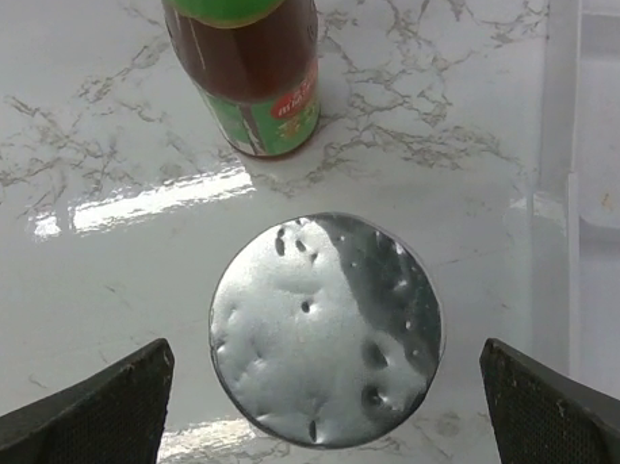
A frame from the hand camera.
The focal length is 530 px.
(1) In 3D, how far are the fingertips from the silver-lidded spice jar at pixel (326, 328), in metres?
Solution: Approximately 0.026 m.
